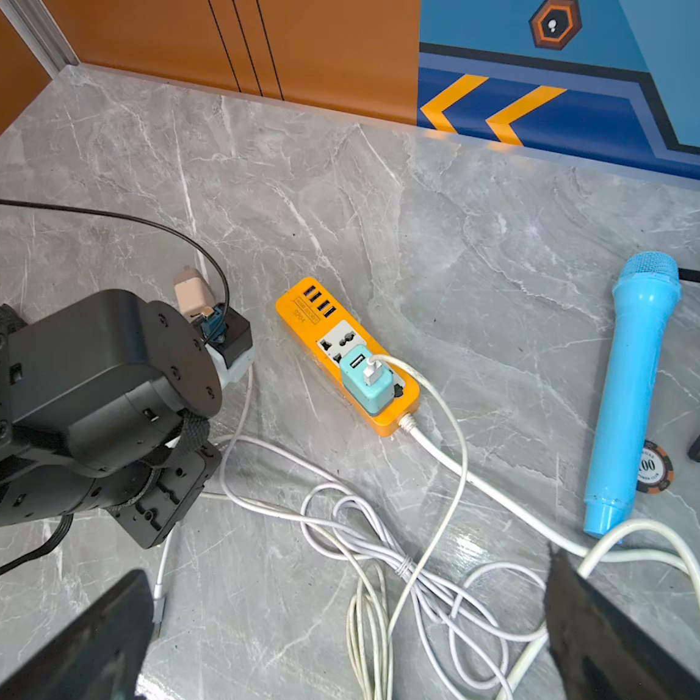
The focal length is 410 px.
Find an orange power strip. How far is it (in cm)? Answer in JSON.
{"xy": [316, 316], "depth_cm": 38.8}
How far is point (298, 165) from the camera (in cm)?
51.2
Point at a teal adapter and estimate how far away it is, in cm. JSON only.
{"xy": [373, 395], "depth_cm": 30.3}
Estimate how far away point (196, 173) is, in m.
0.53
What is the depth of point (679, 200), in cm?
43.0
